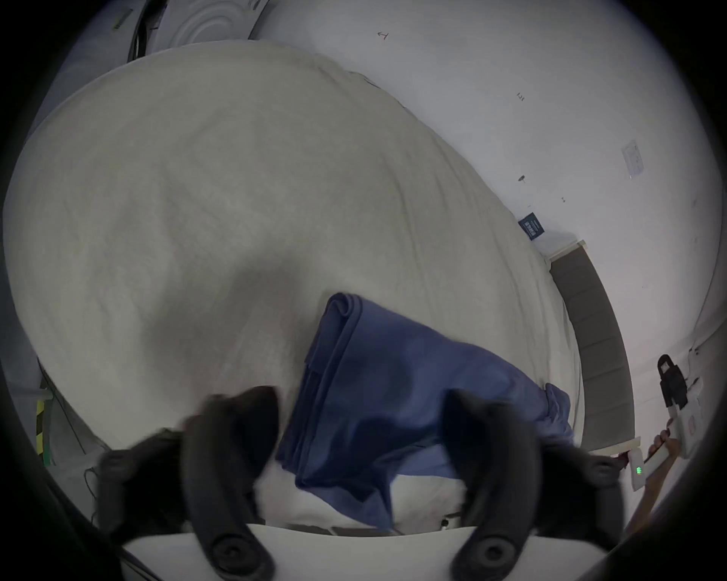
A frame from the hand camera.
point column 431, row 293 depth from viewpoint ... 21 cm
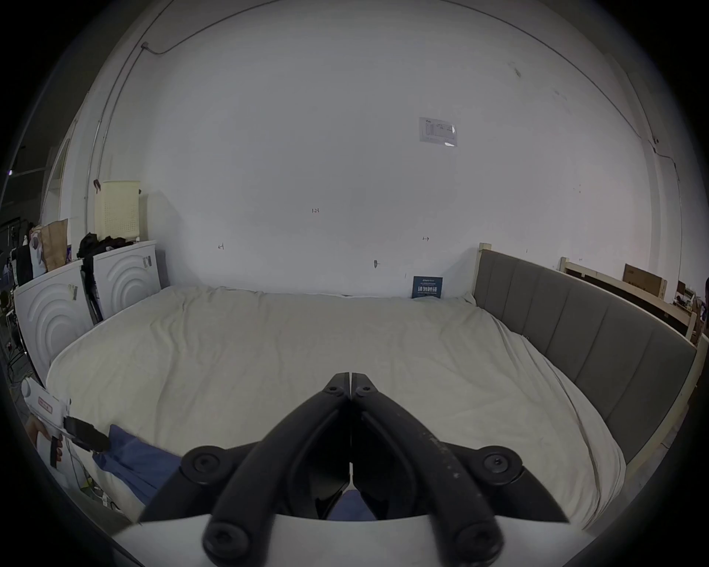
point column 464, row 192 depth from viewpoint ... 101 cm
